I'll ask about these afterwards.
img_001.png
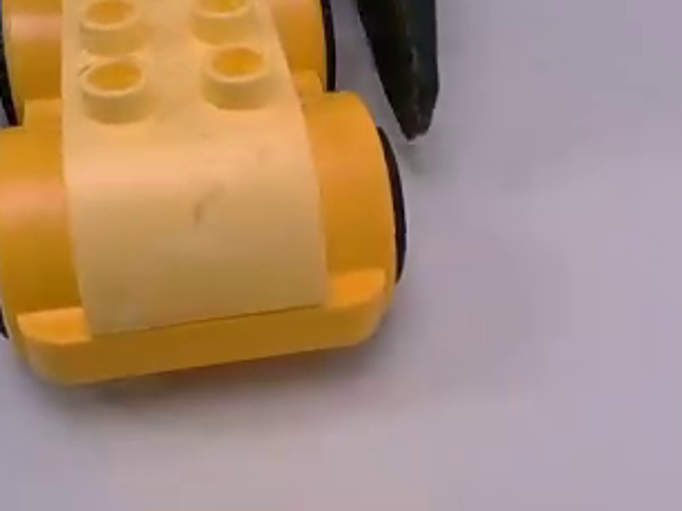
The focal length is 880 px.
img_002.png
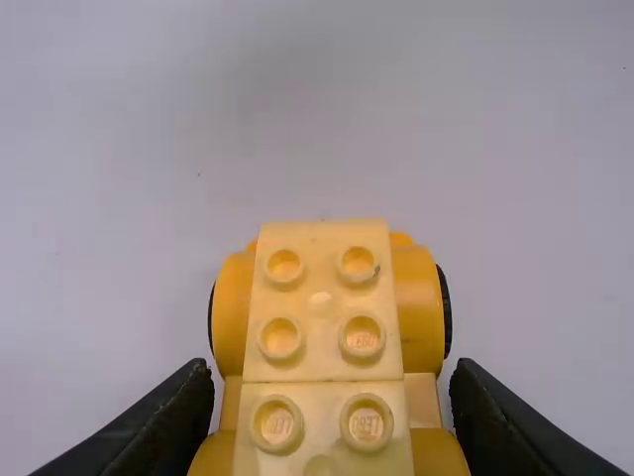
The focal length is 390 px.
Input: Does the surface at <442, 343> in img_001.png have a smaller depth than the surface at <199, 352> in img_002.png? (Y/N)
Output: N.
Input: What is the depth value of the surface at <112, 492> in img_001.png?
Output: Approx. 125 millimeters.
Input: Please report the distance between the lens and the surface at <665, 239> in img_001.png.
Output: Approx. 165 millimeters.
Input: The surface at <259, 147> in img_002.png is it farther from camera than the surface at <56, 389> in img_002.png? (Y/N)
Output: Y.
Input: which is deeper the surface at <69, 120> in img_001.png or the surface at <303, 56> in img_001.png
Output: The surface at <303, 56> in img_001.png.
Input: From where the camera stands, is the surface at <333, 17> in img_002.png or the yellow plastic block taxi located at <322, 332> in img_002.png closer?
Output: The yellow plastic block taxi located at <322, 332> in img_002.png.
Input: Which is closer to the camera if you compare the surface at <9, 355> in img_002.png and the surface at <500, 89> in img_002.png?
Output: The surface at <9, 355> in img_002.png.
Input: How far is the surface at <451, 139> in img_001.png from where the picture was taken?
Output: Approx. 183 millimeters.
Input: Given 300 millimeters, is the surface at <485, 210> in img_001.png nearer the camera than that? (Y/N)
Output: Y.
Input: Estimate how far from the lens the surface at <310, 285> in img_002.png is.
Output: Approx. 82 millimeters.
